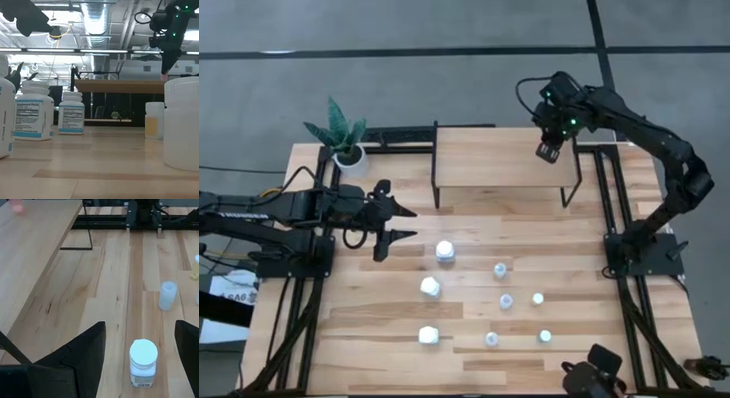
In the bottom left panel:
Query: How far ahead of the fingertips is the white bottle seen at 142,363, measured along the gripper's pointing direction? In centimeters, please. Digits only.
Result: 10.6
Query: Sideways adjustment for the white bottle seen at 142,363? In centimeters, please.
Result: 1.6 to the right
